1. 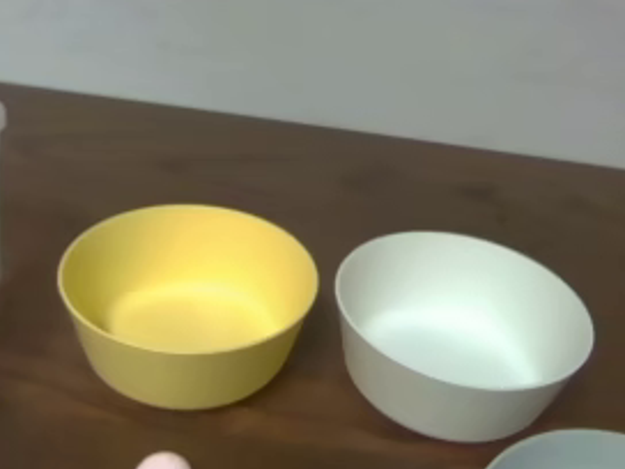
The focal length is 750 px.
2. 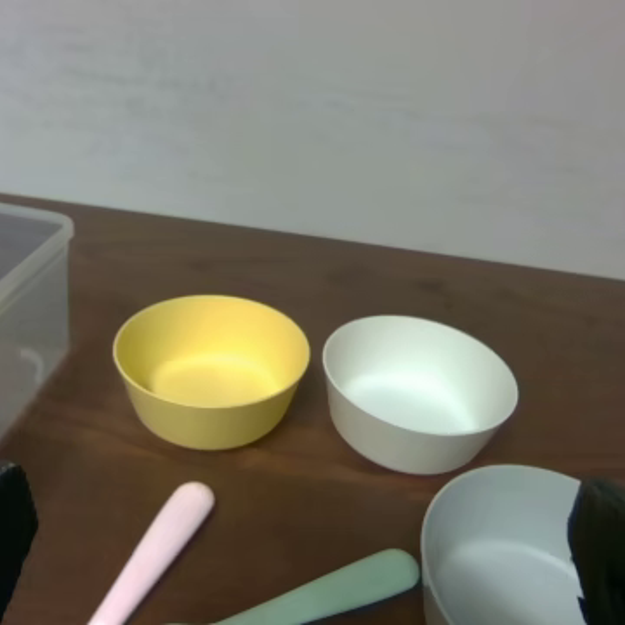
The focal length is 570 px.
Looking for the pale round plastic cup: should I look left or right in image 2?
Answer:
Right
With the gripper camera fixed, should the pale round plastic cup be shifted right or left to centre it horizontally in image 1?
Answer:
Left
